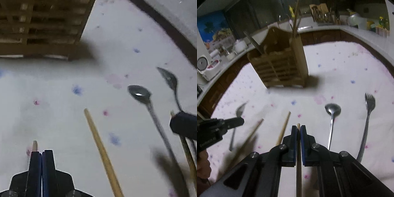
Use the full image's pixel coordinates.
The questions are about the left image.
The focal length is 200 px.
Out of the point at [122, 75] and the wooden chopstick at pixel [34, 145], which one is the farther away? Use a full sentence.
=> Between the point at [122, 75] and the wooden chopstick at pixel [34, 145], the one lying at greater depth is the point at [122, 75].
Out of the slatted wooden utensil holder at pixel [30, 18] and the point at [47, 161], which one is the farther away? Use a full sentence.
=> Between the slatted wooden utensil holder at pixel [30, 18] and the point at [47, 161], the one lying at greater depth is the slatted wooden utensil holder at pixel [30, 18].
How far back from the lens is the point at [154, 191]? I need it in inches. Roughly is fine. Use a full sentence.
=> From the viewpoint of this photo, the point at [154, 191] is 8in away.
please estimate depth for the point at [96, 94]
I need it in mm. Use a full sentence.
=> The z-distance from the camera to the point at [96, 94] is 252mm.
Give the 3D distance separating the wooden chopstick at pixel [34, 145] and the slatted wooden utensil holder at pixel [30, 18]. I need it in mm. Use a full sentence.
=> Measured in 3D, the distance from the wooden chopstick at pixel [34, 145] to the slatted wooden utensil holder at pixel [30, 18] is 136mm.
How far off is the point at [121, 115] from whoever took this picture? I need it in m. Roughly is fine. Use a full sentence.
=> The distance between the lens and the point at [121, 115] is 0.25m.
